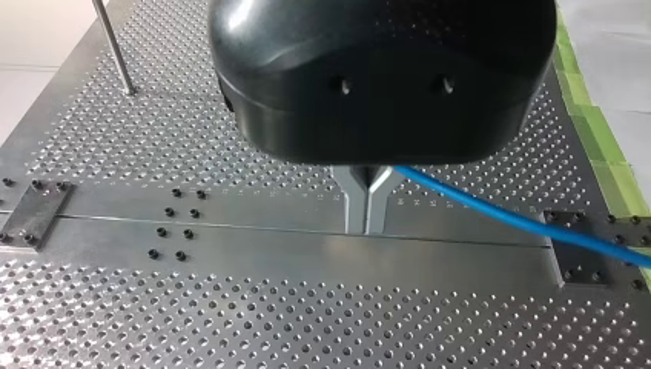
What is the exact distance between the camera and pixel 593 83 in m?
0.740

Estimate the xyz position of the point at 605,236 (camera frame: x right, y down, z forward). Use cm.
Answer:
(32.0, 4.3, 54.6)

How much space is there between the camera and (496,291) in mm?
497

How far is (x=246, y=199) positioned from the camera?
0.573 metres

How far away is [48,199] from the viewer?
0.564 meters

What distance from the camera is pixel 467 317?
47.7cm

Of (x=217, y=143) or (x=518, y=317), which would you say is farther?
(x=217, y=143)

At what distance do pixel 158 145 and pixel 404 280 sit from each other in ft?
1.226

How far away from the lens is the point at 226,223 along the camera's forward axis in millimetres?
549

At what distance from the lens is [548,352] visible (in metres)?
0.455

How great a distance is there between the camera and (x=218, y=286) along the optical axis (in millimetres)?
497

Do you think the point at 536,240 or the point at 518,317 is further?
the point at 536,240

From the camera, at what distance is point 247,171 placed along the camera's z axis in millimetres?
604

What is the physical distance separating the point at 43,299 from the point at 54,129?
0.273m

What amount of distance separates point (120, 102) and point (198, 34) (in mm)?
206

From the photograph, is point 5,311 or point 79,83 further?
point 79,83

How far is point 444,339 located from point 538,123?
0.375m

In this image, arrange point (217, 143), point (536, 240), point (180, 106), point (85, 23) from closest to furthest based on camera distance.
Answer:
point (536, 240) → point (217, 143) → point (180, 106) → point (85, 23)

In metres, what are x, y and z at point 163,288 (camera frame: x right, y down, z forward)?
(-0.176, 0.094, 0.492)

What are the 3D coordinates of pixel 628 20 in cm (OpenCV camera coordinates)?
(56.8, -34.0, 88.8)

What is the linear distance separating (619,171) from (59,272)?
2.262 ft

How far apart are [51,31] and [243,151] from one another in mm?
1494

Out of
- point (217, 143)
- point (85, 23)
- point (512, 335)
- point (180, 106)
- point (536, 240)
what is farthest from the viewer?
point (85, 23)
